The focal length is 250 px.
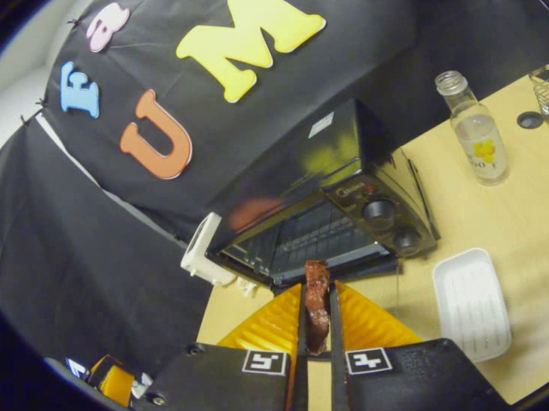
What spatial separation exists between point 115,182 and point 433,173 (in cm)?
115.7

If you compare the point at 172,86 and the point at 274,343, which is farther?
the point at 172,86

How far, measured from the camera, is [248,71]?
1.750ft

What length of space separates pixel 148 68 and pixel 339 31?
0.585 metres

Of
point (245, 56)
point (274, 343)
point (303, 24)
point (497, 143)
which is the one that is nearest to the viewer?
point (274, 343)

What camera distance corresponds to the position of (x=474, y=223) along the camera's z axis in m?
0.241

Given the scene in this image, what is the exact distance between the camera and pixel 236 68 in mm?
536

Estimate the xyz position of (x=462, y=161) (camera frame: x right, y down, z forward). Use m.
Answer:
(0.328, -0.085, 0.318)

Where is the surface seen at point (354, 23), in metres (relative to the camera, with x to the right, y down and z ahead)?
(0.161, -0.472, 0.366)

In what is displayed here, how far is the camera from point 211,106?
62.0 cm

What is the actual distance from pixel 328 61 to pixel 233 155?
41.2 centimetres

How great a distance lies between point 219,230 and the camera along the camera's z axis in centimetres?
42.8

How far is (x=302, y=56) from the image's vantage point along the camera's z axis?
469 millimetres

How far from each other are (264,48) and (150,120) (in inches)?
18.04

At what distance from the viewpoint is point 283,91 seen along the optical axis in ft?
1.799

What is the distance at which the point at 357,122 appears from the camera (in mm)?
283

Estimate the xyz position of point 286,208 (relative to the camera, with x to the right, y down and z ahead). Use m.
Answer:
(0.013, 0.005, 0.277)

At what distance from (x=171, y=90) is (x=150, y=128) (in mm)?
177

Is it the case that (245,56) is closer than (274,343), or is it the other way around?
(274,343)

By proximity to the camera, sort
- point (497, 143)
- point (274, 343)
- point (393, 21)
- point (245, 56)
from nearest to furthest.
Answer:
point (274, 343) → point (497, 143) → point (393, 21) → point (245, 56)

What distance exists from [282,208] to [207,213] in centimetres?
65.9

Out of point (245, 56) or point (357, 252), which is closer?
point (357, 252)

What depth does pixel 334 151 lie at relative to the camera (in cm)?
27.4
